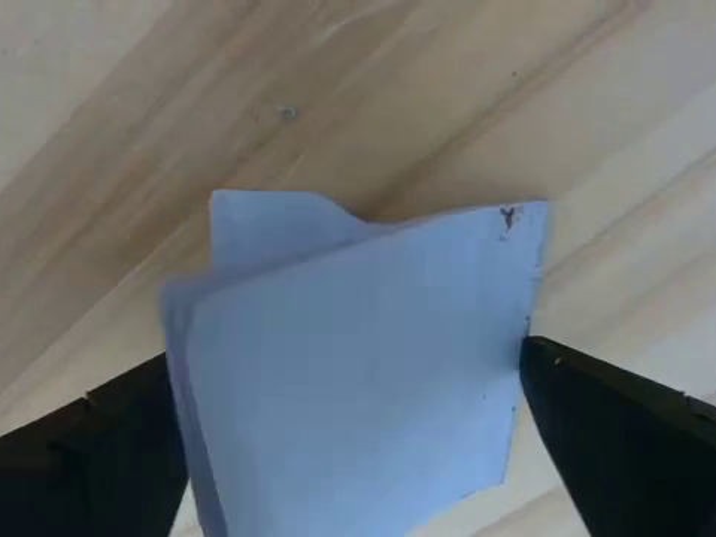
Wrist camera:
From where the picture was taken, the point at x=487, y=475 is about 116 mm away.
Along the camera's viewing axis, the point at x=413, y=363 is 97 mm out.
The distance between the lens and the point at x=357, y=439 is 98 mm.
